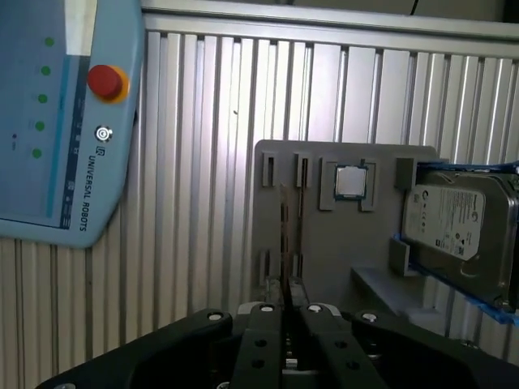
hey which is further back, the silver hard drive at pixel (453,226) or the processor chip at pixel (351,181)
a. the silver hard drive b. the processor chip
b
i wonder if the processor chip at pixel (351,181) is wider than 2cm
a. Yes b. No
a
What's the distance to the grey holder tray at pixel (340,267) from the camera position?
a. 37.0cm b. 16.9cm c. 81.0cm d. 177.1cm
a
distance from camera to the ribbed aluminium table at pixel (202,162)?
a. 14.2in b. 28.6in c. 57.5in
a
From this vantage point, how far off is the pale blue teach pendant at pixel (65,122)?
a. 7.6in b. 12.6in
b
